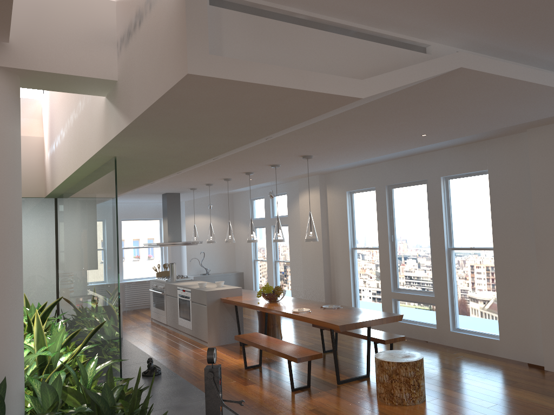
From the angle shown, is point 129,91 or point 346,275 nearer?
point 129,91

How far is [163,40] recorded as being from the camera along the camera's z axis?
208 centimetres

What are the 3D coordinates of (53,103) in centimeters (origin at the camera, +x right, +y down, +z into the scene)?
(-255, -119, 548)

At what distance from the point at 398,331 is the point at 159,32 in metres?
6.39

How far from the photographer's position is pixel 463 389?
4.80 meters

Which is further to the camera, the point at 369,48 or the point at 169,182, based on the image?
the point at 169,182

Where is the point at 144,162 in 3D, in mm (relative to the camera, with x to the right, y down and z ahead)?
(-1083, -364, 3911)

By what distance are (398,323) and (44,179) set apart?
552cm

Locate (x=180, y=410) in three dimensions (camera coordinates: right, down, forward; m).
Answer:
(-0.71, 1.50, 3.54)

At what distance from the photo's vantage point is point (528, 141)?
17.9 ft

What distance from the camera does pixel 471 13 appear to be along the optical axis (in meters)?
2.42

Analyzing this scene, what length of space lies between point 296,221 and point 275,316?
9.09 ft

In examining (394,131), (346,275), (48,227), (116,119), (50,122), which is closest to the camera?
(116,119)

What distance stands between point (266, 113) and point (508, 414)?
3477 millimetres

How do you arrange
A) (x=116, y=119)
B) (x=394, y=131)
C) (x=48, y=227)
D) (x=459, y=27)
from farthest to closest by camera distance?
1. (x=48, y=227)
2. (x=394, y=131)
3. (x=116, y=119)
4. (x=459, y=27)

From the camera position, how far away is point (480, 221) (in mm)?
6275

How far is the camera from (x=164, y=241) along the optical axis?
9.41 metres

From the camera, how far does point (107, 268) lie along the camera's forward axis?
380 centimetres

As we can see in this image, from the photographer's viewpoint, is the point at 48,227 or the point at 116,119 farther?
the point at 48,227

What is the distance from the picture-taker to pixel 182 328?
26.6 ft

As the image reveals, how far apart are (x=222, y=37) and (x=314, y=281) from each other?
7395mm

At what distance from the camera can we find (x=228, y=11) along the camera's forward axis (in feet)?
6.86

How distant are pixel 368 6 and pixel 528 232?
4.33m
